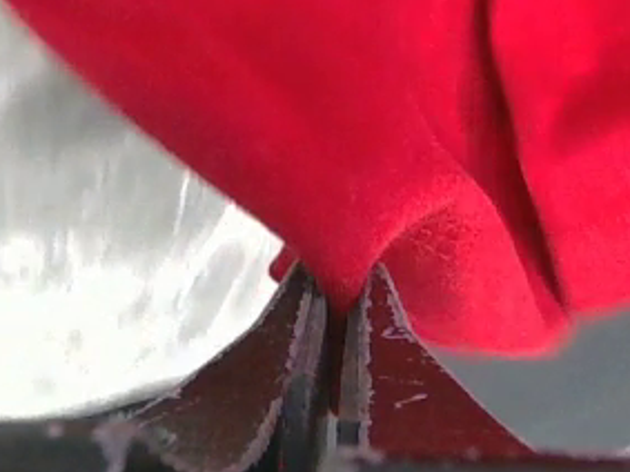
(1) Which is closest to the camera between pixel x=188, y=92 and pixel x=161, y=299?
Solution: Pixel x=188, y=92.
(2) Could you estimate how far pixel x=114, y=404 is from the camera?
Solution: About 10 in.
(3) Find how much deeper pixel x=626, y=10 is than pixel x=192, y=428 in this image.
Solution: About 6 in.
(4) So which is further, pixel x=626, y=277 or pixel x=466, y=221?
Solution: Pixel x=626, y=277.
(5) distance pixel x=466, y=221 and pixel x=188, y=92
Solution: About 2 in.
